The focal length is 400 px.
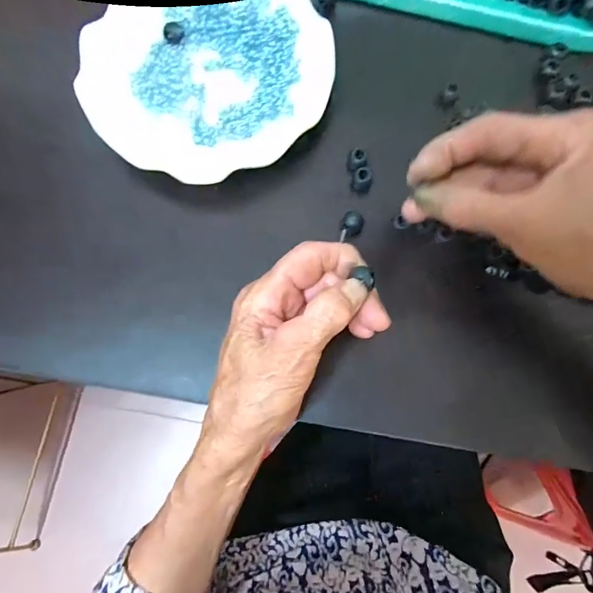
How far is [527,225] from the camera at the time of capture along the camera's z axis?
0.194m

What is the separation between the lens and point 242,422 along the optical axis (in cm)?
20.7

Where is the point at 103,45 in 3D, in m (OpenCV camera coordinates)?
(-0.147, -0.192, 0.307)

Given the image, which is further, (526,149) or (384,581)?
(384,581)

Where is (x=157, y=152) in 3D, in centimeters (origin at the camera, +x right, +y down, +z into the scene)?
(-9.9, -10.3, 28.6)

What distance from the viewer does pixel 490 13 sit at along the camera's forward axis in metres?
0.321

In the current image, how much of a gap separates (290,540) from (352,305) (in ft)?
0.831

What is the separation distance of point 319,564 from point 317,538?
0.023 meters

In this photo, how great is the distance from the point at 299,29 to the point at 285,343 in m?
0.251

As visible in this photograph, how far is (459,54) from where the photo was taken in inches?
13.47

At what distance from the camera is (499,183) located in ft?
0.750

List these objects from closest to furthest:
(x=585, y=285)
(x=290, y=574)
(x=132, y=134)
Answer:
1. (x=585, y=285)
2. (x=132, y=134)
3. (x=290, y=574)

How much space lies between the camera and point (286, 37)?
1.010ft

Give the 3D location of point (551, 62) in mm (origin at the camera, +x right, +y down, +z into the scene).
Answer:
(195, -179, 306)

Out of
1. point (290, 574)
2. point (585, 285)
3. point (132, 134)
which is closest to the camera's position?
point (585, 285)

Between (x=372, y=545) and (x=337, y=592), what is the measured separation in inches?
2.04

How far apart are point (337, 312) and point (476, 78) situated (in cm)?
27.8

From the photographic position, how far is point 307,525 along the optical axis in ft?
1.178

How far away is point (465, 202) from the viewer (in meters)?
0.203

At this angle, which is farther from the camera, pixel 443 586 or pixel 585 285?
pixel 443 586

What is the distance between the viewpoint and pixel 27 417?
978 mm

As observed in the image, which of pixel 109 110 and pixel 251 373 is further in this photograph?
pixel 109 110

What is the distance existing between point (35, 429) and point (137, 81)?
3.293 ft
